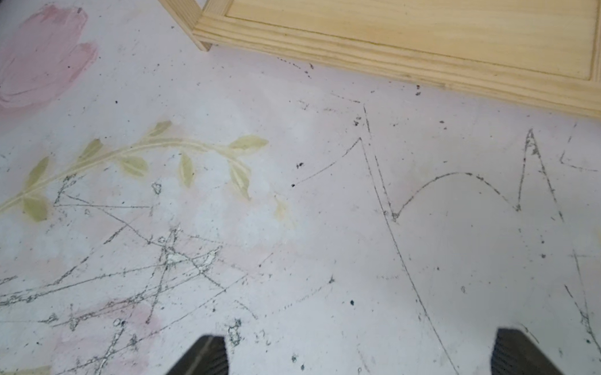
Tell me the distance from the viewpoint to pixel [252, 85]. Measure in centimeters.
29.4 centimeters

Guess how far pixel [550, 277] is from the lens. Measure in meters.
0.199 meters

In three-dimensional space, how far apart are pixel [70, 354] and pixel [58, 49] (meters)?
0.242 meters

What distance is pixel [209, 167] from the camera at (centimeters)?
28.4 centimeters

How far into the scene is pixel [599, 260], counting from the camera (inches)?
7.6 inches

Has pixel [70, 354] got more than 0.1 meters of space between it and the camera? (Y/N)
Y

